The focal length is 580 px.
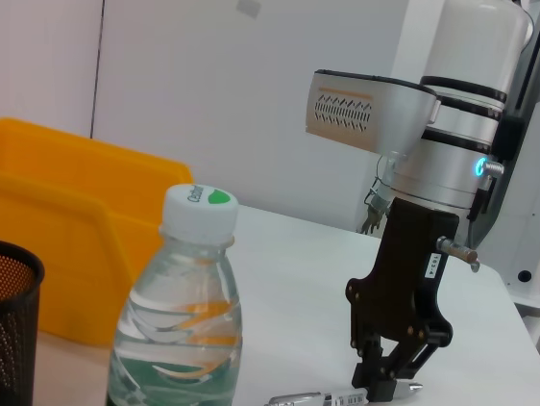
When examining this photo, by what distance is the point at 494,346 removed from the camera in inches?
22.27

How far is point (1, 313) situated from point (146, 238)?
0.251 meters

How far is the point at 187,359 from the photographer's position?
24.6 cm

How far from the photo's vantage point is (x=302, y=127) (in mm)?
823

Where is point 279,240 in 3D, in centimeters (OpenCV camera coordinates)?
(1.1, 4.6, 72.9)

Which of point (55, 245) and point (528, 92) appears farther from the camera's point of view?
point (528, 92)

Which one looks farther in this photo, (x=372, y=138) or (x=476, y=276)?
(x=476, y=276)

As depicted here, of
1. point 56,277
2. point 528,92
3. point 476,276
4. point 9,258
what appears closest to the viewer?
point 9,258

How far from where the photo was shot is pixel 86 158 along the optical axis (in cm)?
53.3

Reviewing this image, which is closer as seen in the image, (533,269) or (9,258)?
(9,258)

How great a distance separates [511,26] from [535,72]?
1.704m

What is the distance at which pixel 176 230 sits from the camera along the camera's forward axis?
0.238m

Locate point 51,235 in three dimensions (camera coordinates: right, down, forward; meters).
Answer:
(-0.152, 0.022, 0.409)

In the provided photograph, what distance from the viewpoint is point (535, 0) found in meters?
1.924

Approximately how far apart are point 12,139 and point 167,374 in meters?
0.379

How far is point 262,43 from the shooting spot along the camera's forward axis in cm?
79.9

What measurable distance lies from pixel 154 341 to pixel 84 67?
0.647 meters

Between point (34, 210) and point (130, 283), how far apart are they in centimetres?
8.2

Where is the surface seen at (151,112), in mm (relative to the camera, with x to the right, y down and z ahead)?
(-172, -132, 854)

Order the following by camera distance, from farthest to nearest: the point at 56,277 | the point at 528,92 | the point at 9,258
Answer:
1. the point at 528,92
2. the point at 56,277
3. the point at 9,258

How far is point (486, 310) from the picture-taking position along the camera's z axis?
0.645 m

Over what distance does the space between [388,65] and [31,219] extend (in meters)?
0.528

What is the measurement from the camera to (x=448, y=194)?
367 millimetres
